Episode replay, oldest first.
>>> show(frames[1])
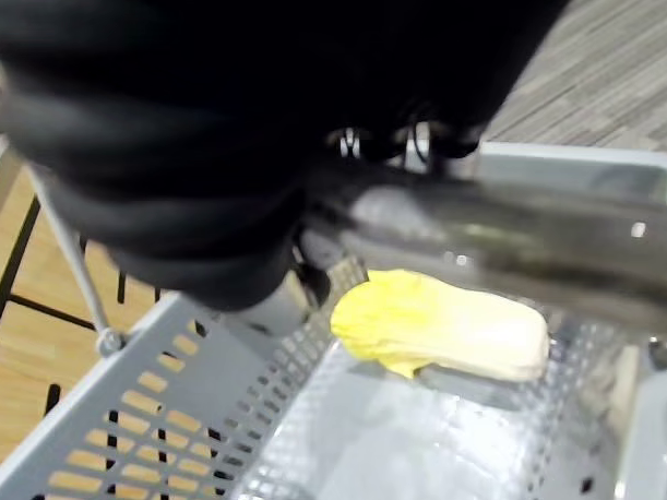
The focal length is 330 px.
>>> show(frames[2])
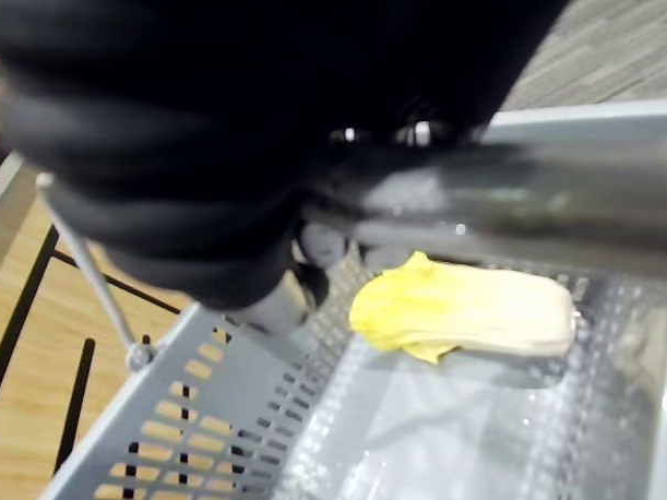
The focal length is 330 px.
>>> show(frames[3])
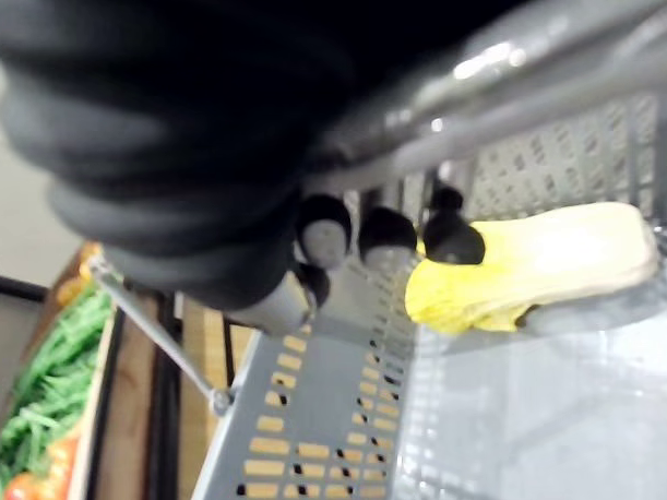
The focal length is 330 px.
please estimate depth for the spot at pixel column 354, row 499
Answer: In camera coordinates, the spot at pixel column 354, row 499 has a depth of 9.1 inches.
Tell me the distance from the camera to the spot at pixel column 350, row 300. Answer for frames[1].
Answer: Along the camera's viewing axis, the spot at pixel column 350, row 300 is 12.4 inches out.
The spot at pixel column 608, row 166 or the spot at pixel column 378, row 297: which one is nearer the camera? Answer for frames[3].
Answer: Between the spot at pixel column 378, row 297 and the spot at pixel column 608, row 166, the nearer to the camera turns out to be the spot at pixel column 608, row 166.
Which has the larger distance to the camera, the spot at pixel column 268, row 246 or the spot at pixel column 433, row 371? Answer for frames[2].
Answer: Between the spot at pixel column 433, row 371 and the spot at pixel column 268, row 246, the one that lies farther from the camera is the spot at pixel column 433, row 371.
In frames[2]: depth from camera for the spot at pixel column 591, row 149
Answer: From the lens, the spot at pixel column 591, row 149 is about 2.5 inches away.
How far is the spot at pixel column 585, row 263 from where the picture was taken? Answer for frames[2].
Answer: Relative to the camera, the spot at pixel column 585, row 263 sits at a depth of 2.6 inches.
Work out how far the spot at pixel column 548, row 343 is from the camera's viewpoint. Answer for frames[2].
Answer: From the lens, the spot at pixel column 548, row 343 is about 9.4 inches away.
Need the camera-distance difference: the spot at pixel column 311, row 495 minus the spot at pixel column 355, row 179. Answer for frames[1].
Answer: The depth offset of the spot at pixel column 311, row 495 relative to the spot at pixel column 355, row 179 is 7.7 inches.
